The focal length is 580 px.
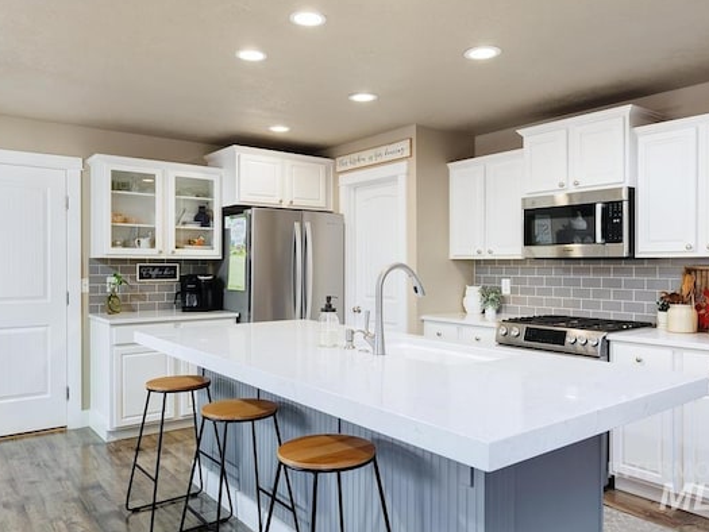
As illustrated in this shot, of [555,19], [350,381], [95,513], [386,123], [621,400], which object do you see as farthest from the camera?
[386,123]

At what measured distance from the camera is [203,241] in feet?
16.7

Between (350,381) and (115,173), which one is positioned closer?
(350,381)

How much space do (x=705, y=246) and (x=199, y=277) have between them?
376 cm

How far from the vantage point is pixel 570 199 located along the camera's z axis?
3.72 meters

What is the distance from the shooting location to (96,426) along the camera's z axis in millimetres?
4527

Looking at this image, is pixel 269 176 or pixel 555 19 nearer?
pixel 555 19

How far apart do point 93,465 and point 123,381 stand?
2.21 feet

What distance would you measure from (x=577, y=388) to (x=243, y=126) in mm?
3615

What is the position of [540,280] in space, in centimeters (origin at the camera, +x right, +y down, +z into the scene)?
(142, 11, 440)

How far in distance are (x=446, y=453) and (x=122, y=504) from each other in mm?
2512

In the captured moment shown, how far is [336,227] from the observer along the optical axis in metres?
5.24

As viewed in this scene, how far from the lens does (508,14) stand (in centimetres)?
255

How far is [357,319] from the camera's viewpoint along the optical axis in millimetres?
5104

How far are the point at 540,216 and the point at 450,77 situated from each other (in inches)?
45.8

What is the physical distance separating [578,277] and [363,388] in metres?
2.88

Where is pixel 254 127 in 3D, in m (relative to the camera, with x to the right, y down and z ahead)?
(-0.80, -1.11, 4.68)

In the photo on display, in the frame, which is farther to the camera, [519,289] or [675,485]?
[519,289]

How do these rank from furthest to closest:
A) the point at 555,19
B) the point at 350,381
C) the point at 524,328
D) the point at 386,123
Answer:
the point at 386,123 > the point at 524,328 > the point at 555,19 > the point at 350,381

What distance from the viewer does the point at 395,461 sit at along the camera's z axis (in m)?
1.99

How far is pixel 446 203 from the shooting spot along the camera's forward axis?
472 cm

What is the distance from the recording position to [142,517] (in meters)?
3.00

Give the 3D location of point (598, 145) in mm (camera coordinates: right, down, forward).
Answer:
(1509, -746, 3556)
